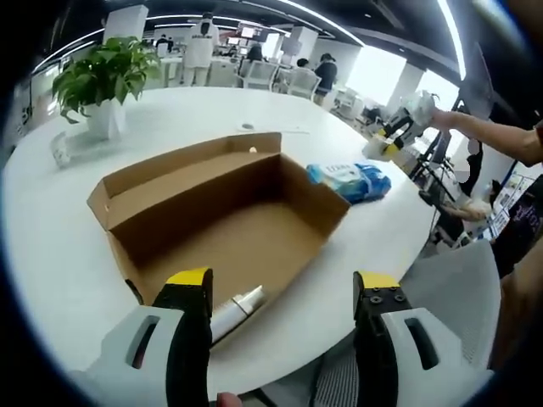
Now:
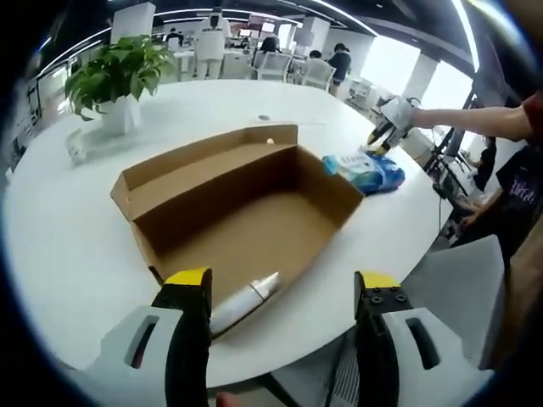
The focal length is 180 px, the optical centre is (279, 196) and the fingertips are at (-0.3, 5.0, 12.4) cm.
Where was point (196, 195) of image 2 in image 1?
[175, 204]
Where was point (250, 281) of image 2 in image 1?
[232, 296]
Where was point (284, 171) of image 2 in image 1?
[268, 180]
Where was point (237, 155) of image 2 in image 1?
[219, 163]
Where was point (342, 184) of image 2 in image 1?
[327, 193]
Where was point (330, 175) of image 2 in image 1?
[315, 185]
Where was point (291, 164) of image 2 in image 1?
[275, 172]
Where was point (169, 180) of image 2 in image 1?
[149, 188]
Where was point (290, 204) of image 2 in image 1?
[275, 214]
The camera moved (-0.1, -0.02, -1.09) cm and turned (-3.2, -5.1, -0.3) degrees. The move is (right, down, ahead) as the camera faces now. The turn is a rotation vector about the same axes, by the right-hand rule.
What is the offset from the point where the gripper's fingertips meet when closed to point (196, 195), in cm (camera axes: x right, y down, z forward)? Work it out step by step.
Same point in image 1: (175, 204)
Lens distortion: too large to triangulate
Estimated depth ≈ 21.1 cm
Right of the camera ≈ -10.5 cm
Down from the camera ≈ -0.2 cm
Offset = (right, down, depth) - fingertips = (-10.5, -0.2, 21.1) - (-0.3, 5.0, 12.4) = (-10.2, -5.2, 8.7) cm
Between the fingers? no
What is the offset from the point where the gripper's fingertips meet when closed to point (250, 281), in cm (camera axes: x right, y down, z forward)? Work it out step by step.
Same point in image 1: (232, 296)
Lens distortion: too large to triangulate
Estimated depth ≈ 22.4 cm
Right of the camera ≈ -4.0 cm
Down from the camera ≈ 11.6 cm
Offset = (right, down, depth) - fingertips = (-4.0, 11.6, 22.4) - (-0.3, 5.0, 12.4) = (-3.7, 6.6, 10.0) cm
Between the fingers? no
